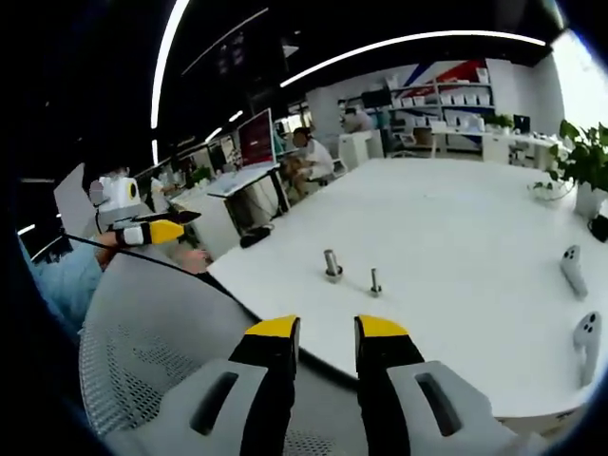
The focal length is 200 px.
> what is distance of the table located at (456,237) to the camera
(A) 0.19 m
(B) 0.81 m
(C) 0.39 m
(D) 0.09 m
(C)
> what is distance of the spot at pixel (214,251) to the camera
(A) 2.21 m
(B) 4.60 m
(A)
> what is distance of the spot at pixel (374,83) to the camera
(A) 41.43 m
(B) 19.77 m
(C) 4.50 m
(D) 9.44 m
(C)
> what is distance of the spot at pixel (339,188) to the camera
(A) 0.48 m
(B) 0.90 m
(B)
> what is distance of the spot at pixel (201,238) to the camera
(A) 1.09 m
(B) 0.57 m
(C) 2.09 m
(C)
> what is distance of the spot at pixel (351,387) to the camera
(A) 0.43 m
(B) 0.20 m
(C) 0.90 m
(B)
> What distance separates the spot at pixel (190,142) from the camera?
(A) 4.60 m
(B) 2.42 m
(A)
